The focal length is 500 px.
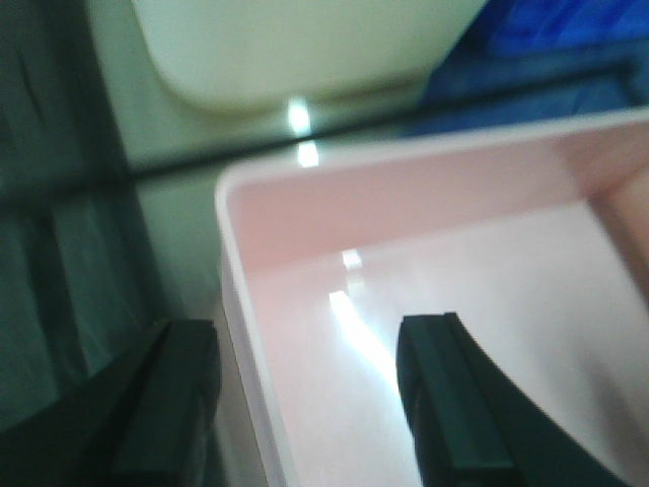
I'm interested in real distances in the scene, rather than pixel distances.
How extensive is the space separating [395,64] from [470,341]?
299 mm

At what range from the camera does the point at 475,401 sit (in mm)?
82

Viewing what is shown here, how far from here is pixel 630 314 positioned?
1.122ft

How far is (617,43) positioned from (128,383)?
56.9cm

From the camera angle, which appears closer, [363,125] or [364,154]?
[364,154]

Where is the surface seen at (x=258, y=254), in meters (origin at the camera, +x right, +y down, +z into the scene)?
(-0.030, 0.018, 0.273)

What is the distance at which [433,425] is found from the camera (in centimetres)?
8.0

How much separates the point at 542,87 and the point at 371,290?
0.27 m

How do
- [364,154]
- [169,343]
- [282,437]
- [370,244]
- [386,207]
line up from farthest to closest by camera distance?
[370,244], [386,207], [364,154], [282,437], [169,343]

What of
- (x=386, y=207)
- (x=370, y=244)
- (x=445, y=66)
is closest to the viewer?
(x=386, y=207)

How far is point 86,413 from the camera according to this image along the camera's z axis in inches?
2.94

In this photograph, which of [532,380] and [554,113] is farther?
[554,113]

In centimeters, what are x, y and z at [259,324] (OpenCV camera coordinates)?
(-3.1, 5.8, 28.4)

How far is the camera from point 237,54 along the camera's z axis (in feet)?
0.93

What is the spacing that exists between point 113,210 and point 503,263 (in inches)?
10.03

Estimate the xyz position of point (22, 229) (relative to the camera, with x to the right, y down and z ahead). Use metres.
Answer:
(-0.167, 0.005, 0.289)

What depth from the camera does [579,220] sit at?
1.217 feet

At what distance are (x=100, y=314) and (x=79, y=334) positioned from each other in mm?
14

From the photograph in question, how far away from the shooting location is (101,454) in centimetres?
6.9

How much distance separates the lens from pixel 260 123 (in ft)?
1.14

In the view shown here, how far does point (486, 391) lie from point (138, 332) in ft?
0.75

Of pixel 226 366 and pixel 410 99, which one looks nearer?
pixel 226 366

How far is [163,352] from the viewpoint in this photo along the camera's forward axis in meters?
0.10
